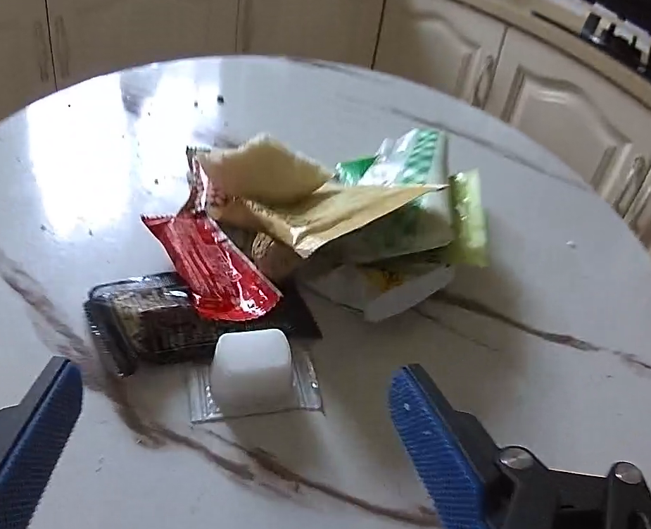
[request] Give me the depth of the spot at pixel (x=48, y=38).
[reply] About 26.2 in.
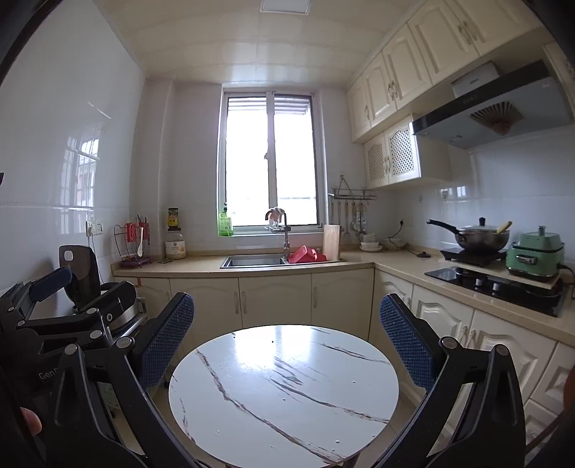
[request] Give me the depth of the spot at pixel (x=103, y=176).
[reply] About 40.1 in.
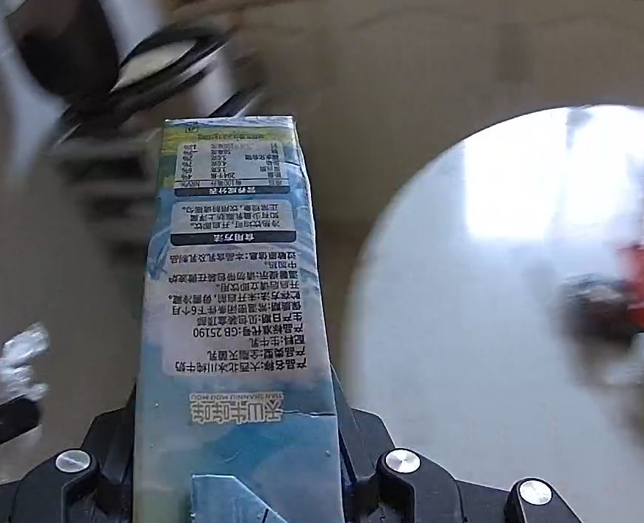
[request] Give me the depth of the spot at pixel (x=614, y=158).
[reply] About 13.4 in.
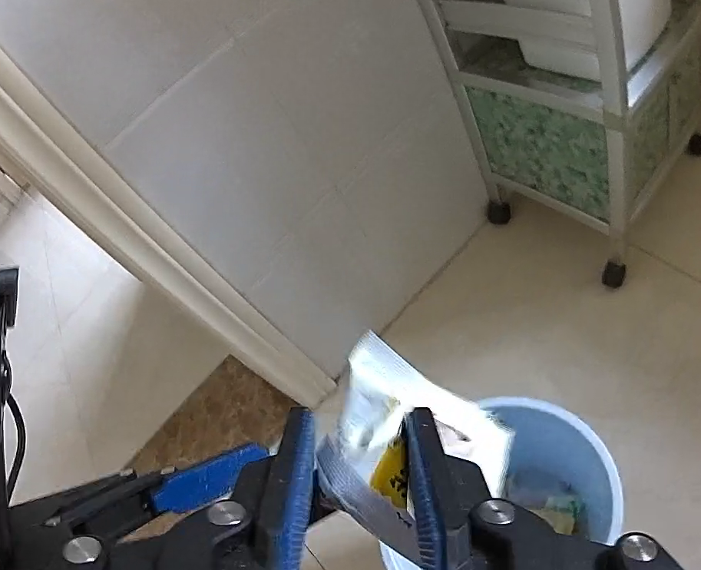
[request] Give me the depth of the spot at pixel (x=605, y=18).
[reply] About 15.9 in.
